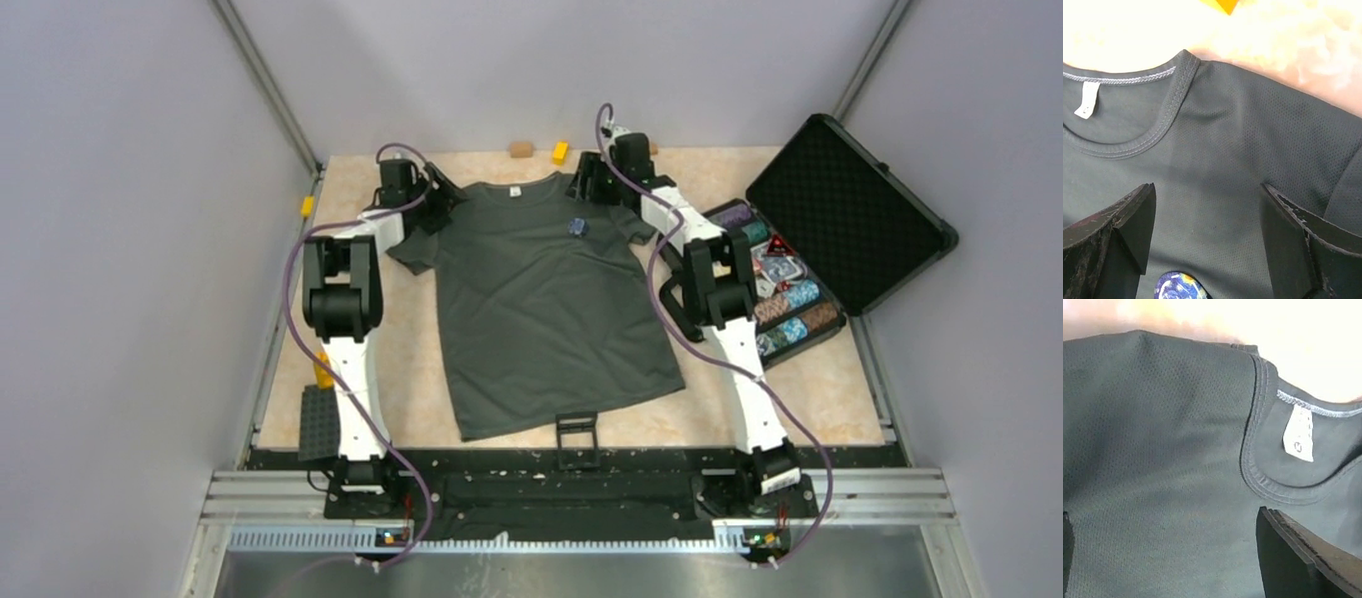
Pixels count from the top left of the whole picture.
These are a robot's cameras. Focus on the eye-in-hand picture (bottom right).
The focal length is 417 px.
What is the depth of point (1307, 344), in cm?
24.8
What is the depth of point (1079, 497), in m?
0.151
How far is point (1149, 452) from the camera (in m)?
0.171
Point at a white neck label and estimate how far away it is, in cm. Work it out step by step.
Location: (1298, 435)
Edge pixels: (1298, 405), (1298, 458)
Size in the image = 458 - 405 = 53 px
Physical size ≈ 3.2 cm
Depth = focal length × physical size / size in the image = 417 × 3.2 / 53 = 25.2 cm
